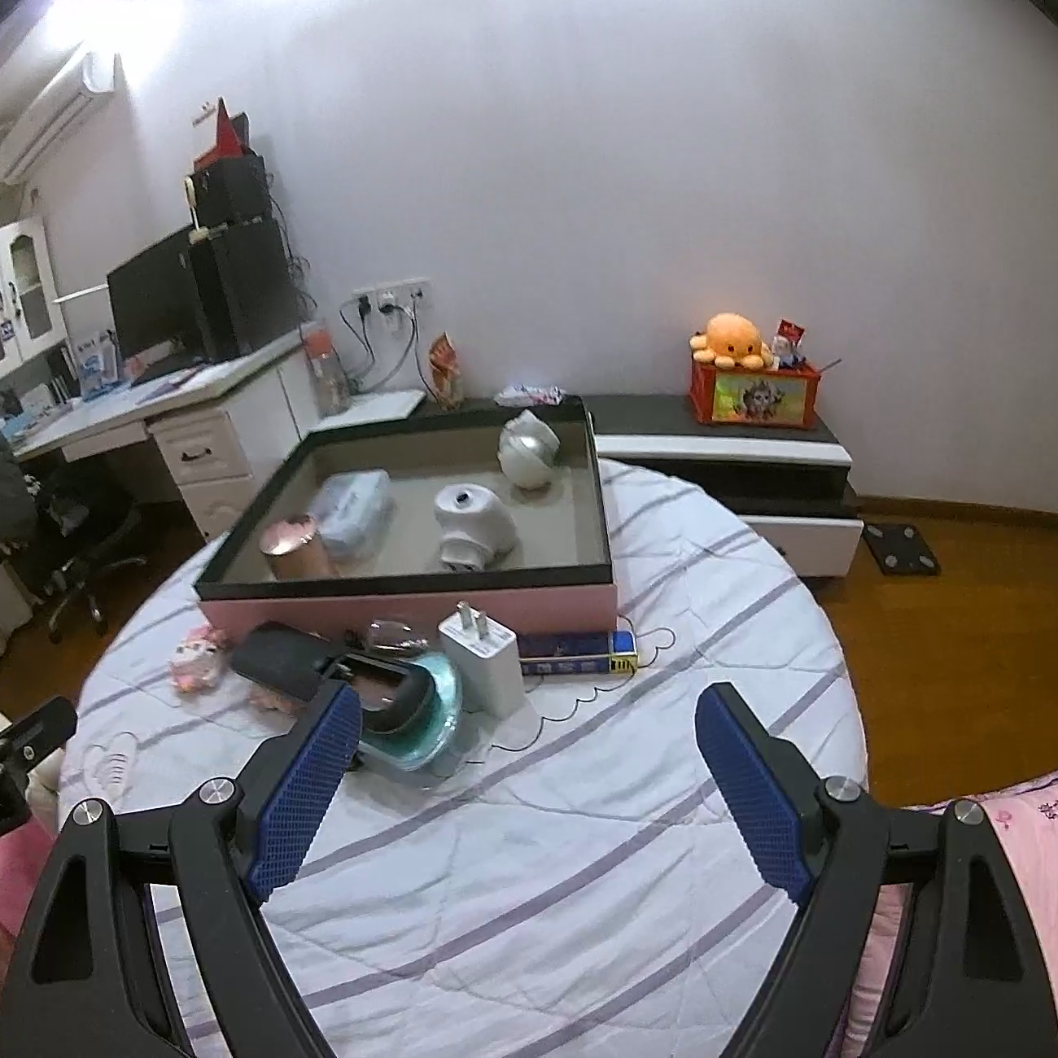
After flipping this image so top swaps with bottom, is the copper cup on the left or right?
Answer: left
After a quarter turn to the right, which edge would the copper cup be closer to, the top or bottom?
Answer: top
